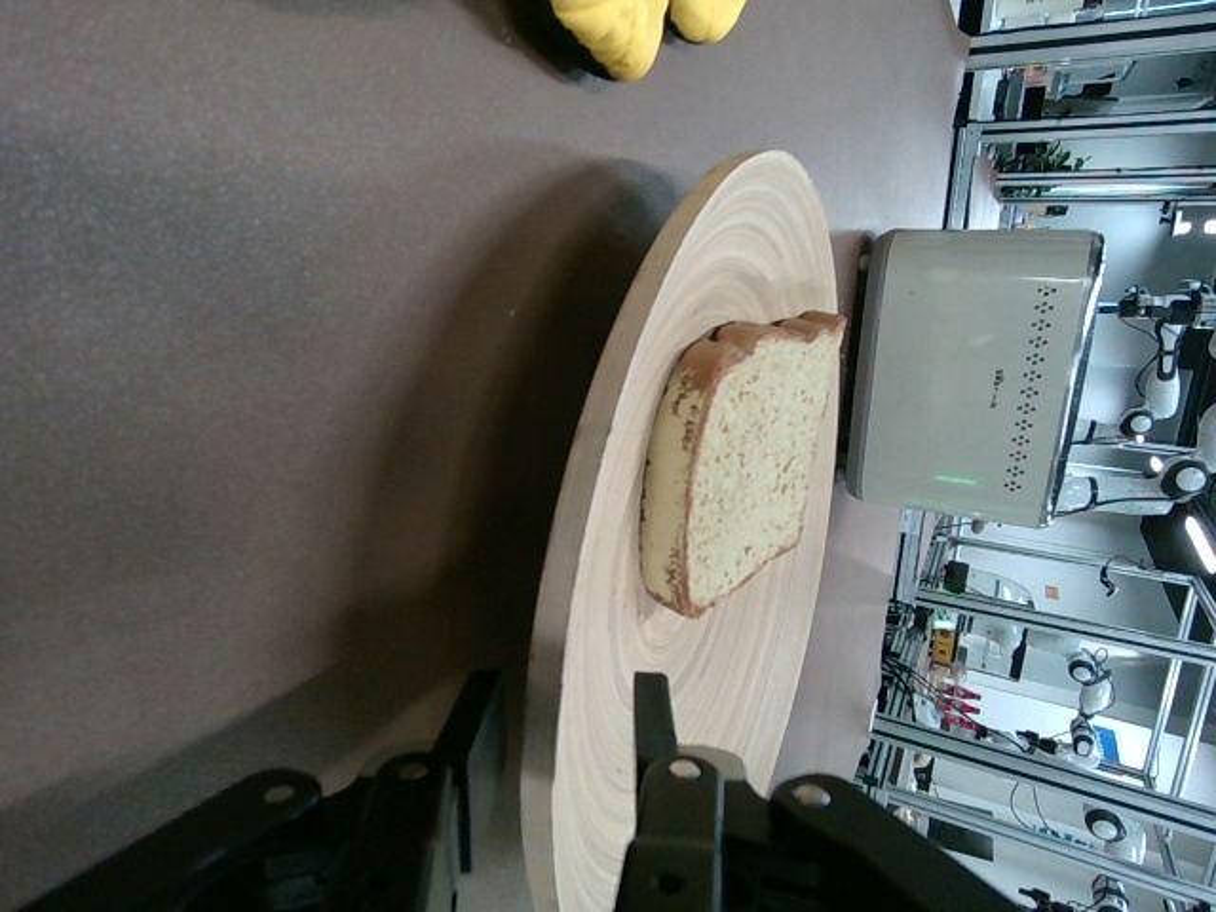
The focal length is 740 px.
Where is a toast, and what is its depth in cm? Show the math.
Position in the image: (732, 456)
Edges: (692, 615), (766, 323)
Apparent span = sqrt((766 - 692)^2 + (615 - 323)^2) = 301 px
Real span ≈ 11.1 cm
Distance = focal length * real span / apparent span = 740 * 11.1 / 301 = 27.3 cm
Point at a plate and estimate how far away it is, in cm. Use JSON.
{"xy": [741, 249], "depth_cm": 26.5}
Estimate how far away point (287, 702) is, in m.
0.149
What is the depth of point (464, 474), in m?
0.190
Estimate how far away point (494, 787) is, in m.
0.153
